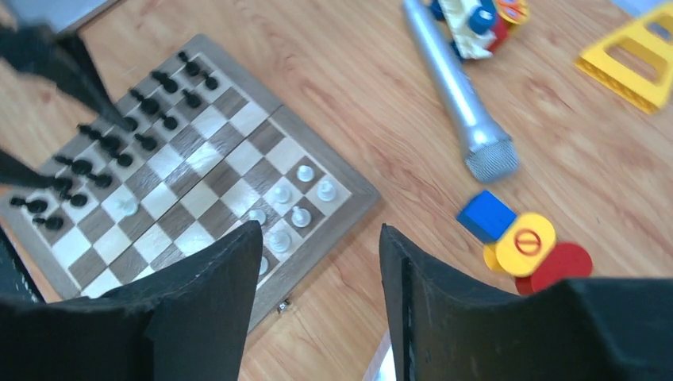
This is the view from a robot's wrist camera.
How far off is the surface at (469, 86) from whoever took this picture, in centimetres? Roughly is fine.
Along the camera's viewing axis, the surface at (469, 86) is 35 cm out.
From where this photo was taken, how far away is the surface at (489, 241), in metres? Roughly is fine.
The estimated depth of the surface at (489, 241) from the camera is 0.32 m.
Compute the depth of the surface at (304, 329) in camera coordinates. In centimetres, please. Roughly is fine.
The z-distance from the camera to the surface at (304, 329) is 33 cm.
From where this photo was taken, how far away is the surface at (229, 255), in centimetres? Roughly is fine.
The range from the camera to the surface at (229, 255) is 10 cm.
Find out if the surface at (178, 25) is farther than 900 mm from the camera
no
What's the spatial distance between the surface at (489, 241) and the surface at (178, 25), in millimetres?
The distance from the surface at (489, 241) to the surface at (178, 25) is 446 mm.
